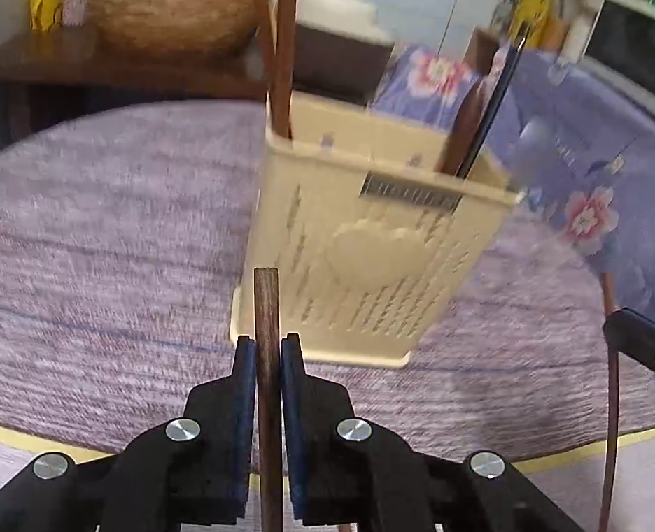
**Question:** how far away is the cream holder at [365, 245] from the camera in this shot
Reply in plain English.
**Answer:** The distance from the camera to the cream holder at [365, 245] comes out to 22.7 cm.

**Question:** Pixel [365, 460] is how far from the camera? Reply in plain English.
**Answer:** Seen from the camera, pixel [365, 460] lies at a depth of 7.2 cm.

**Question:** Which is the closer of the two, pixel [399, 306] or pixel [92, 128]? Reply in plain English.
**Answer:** In this photo, of pixel [399, 306] and pixel [92, 128], the one closer to the camera is pixel [399, 306].

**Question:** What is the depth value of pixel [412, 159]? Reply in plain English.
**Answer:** From the look of it, pixel [412, 159] is 26.8 cm from the camera.

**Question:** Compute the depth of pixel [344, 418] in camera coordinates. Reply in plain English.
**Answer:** From where the picture was taken, pixel [344, 418] is about 8.6 cm away.

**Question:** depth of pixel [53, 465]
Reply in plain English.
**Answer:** Pixel [53, 465] appears at a camera distance of 6.0 cm.

